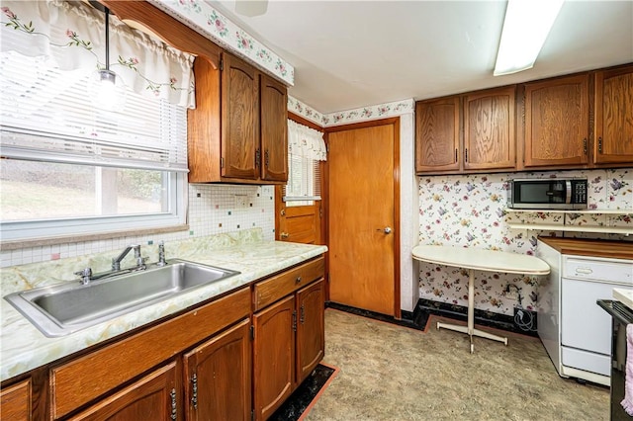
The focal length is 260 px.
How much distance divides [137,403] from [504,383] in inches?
87.2

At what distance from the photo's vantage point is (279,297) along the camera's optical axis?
1.51 m

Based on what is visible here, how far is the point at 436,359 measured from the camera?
83.6 inches

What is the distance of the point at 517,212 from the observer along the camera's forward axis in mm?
2574

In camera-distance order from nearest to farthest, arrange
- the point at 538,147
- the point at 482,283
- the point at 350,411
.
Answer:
the point at 350,411 → the point at 538,147 → the point at 482,283

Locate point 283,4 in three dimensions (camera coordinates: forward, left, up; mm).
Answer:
(1322, 166, 1034)

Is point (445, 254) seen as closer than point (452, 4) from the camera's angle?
No

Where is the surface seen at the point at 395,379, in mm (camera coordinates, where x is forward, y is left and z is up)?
(1896, -565, -1219)

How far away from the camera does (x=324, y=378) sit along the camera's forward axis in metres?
1.91

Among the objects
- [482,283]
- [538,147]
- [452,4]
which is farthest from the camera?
[482,283]

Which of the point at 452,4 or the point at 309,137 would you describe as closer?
the point at 452,4

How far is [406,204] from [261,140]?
1680 millimetres

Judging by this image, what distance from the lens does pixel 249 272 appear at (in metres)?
1.31

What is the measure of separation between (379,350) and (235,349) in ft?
4.87

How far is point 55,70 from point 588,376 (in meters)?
3.55

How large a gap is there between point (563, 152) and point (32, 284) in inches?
134

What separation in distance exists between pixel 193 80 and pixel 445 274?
296 centimetres

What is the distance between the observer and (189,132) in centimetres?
165

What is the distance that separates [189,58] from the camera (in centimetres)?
155

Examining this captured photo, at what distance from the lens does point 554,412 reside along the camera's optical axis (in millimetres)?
1601

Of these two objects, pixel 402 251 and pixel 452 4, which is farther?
pixel 402 251

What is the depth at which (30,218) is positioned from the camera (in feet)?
3.69

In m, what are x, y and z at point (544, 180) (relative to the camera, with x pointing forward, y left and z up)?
(2.18, -1.88, 0.25)
